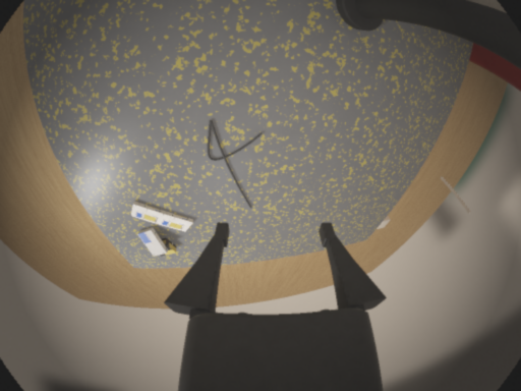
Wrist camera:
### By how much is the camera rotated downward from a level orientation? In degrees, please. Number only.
43

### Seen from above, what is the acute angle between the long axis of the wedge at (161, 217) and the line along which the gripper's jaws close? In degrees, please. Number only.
37

